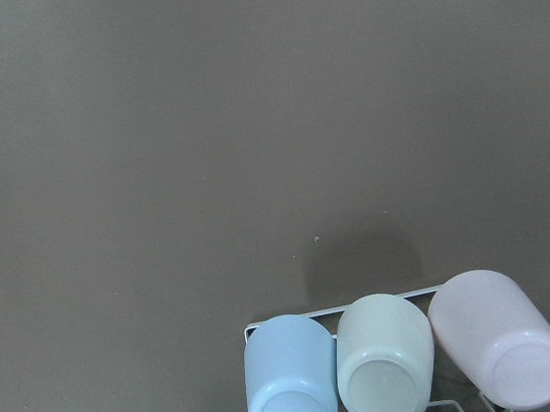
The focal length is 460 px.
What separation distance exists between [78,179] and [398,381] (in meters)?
0.359

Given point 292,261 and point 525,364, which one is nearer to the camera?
point 525,364

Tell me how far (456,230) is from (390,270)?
0.074m

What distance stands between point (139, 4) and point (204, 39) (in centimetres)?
7.8

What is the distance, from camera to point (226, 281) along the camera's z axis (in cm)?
46.1

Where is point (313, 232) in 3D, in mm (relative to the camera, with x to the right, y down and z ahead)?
(38, 26, 457)

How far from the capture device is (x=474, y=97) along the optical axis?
45.1 centimetres

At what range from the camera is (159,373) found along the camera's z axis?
0.464 metres

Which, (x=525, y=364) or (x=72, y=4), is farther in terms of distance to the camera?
(x=72, y=4)

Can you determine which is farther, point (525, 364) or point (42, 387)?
point (42, 387)

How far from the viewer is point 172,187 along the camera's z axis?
0.465 metres

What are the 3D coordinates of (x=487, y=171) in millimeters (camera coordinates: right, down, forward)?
(203, -33, 449)

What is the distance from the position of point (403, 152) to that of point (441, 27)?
0.420ft

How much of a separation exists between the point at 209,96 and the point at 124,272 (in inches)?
7.82

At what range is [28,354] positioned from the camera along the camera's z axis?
471 millimetres

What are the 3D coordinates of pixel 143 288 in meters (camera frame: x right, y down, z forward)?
(-0.132, 0.083, 0.466)

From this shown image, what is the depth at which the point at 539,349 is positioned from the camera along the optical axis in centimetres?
28.1

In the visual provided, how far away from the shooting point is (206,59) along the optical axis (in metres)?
0.466

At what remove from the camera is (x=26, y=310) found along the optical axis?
0.471 metres

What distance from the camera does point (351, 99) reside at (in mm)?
457

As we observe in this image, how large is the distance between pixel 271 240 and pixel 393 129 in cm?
16.1
